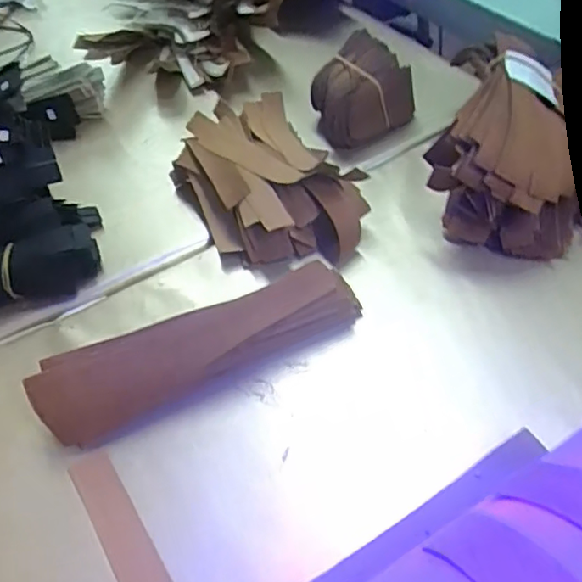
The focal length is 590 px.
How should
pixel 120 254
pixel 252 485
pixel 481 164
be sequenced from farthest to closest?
pixel 120 254, pixel 481 164, pixel 252 485

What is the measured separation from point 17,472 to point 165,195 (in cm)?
21.5

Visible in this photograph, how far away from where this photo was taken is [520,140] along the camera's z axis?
32.2cm

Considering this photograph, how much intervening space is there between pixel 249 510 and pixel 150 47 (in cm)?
44.2

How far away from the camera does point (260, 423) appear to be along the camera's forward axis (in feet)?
0.99

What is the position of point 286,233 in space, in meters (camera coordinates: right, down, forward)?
(-0.003, -0.035, 0.363)

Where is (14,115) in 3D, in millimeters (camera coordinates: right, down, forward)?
(-180, -115, 385)

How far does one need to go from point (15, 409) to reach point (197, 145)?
8.25 inches

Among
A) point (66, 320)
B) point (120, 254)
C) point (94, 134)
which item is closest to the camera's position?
point (66, 320)

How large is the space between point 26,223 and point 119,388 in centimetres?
14.9

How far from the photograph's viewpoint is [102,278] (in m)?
0.39

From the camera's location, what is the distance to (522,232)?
0.34 metres

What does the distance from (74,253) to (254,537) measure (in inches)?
8.17

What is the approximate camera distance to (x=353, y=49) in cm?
43.2

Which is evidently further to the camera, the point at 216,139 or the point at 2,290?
the point at 216,139

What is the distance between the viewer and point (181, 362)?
304 mm

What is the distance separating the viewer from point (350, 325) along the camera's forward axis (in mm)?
334

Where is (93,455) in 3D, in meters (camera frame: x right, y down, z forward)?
(-0.100, 0.083, 0.298)

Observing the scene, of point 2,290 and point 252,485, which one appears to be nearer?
point 252,485

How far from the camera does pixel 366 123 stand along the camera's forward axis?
0.43 metres

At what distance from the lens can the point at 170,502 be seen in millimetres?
281

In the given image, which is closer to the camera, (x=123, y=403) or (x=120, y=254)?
(x=123, y=403)

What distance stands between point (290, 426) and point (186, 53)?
1.213ft
